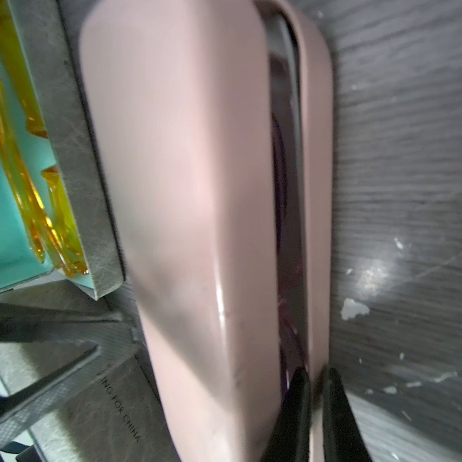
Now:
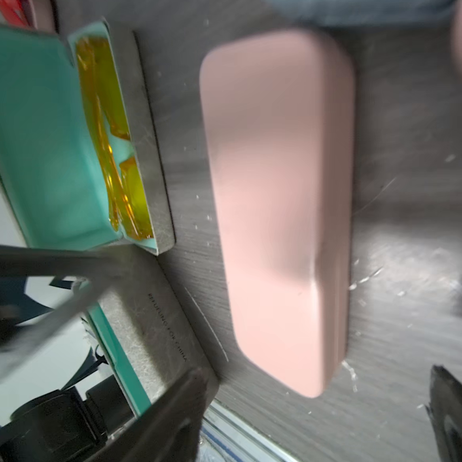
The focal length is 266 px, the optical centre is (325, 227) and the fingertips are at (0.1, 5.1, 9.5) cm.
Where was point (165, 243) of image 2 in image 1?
[108, 283]
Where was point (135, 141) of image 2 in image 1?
[55, 141]
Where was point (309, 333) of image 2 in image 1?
out of view
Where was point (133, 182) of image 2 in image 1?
[61, 198]
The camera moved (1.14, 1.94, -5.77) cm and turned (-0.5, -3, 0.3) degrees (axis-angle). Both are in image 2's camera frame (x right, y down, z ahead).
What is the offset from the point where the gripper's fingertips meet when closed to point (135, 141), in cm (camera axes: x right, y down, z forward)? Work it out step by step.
Match in image 1: (55, 141)
Lens distortion: small
With the camera's turn undone = (55, 141) rotated by (0.5, 3, -0.3) degrees = (81, 144)
Shift in x = 81 - 135 = -54 px
Pixels from centre = 81 - 325 = -244 px
Depth = (focal length * move right - pixels from centre * move ahead) / shift = (266 * 1.14 - (-244) * (-5.77)) / (-54) = (303.24 - 1407.88) / (-54) = -1104.64 / (-54) = 20.5 cm
Right of the camera ~ -14.6 cm
Down from the camera ~ -6.3 cm
From the fingertips = (right, down, depth) - fingertips = (-14.6, -6.3, 20.5) - (0.1, 5.1, 9.5) = (-14.7, -11.4, 11.0) cm
Would closing now pinch that exact spot? no
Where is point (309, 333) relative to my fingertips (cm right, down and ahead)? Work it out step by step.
Match in image 1: out of view, so can't triangulate
Estimated depth ~ 12.6 cm
Right of the camera ~ -0.7 cm
Down from the camera ~ 4.7 cm
From the fingertips = (right, down, depth) - fingertips = (-0.7, 4.7, 12.6) - (0.1, 5.1, 9.5) = (-0.8, -0.4, 3.1) cm
Would closing now pinch that exact spot? no
